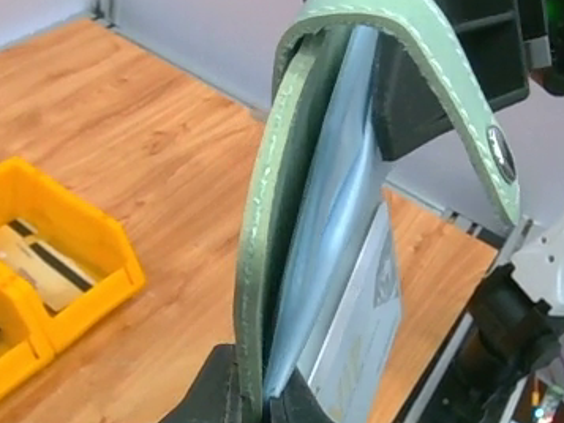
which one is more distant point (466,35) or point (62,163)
Point (62,163).
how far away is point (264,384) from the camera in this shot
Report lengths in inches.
4.4 inches.
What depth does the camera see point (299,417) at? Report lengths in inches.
4.0 inches.
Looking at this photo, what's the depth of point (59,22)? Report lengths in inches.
41.3 inches.
